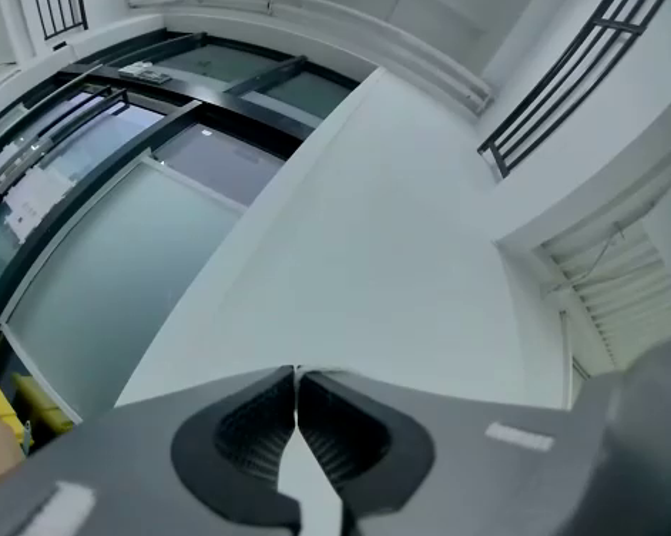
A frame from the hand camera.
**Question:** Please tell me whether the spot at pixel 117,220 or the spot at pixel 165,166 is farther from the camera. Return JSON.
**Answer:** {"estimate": "spot at pixel 165,166"}

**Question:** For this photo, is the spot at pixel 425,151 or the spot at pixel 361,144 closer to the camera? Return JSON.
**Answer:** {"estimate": "spot at pixel 361,144"}

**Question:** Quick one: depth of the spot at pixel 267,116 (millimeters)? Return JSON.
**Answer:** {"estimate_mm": 1199}

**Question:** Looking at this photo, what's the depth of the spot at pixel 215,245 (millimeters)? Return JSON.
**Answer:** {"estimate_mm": 867}

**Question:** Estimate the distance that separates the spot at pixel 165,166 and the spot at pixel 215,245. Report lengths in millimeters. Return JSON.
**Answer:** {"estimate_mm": 638}

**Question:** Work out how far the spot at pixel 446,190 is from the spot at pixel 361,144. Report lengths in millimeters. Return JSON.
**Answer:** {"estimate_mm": 555}

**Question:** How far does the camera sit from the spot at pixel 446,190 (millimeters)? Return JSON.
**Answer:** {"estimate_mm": 1165}

